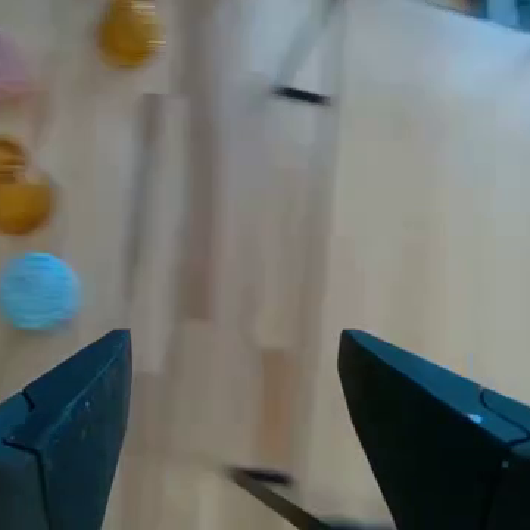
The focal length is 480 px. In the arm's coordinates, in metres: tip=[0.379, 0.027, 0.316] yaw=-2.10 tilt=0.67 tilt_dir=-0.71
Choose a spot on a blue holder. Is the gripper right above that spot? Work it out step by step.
Blue holder: at (37, 289)
Where the gripper would land: (157, 394)
Offset right in the picture ≈ -0.102 m
Offset up in the picture ≈ 0.078 m
Picture right, in the arm's axes = (cos(yaw), sin(yaw)) = (cos(-2.10), sin(-2.10)) = (-0.505, -0.863)
Picture up, in the arm's axes = (-sin(yaw), cos(yaw)) = (0.863, -0.505)
Move = offset right * picture right + offset up * picture up = -0.102 * (-0.505, -0.863) + 0.078 * (0.863, -0.505) = (0.119, 0.049) m
Target = tip + move = (0.379, 0.027) + (0.119, 0.049) = (0.498, 0.076) m
Distance to move = sqrt(0.119^2 + 0.049^2) = 0.129 m
Lined up (within 0.02 m)? 0.129 >= 0.02, so no
